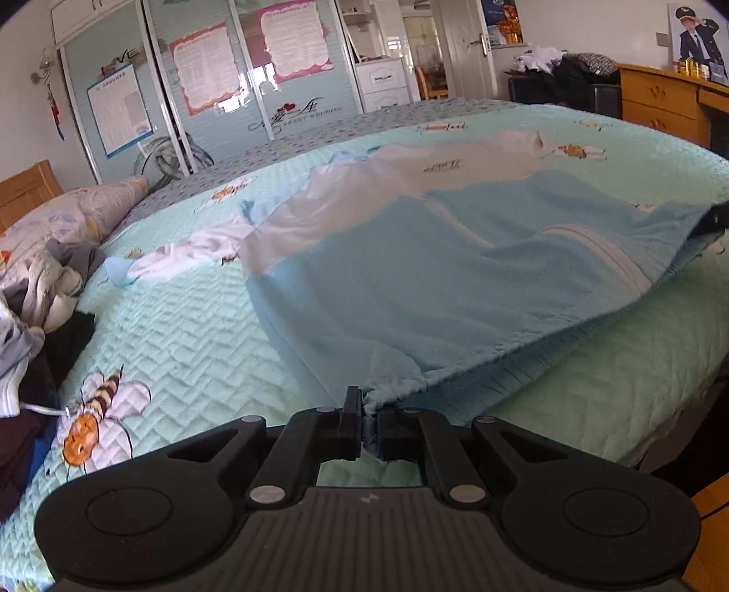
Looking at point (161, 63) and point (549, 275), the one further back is point (161, 63).
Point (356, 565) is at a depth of 4.3 cm.
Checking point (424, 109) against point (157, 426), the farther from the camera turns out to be point (424, 109).
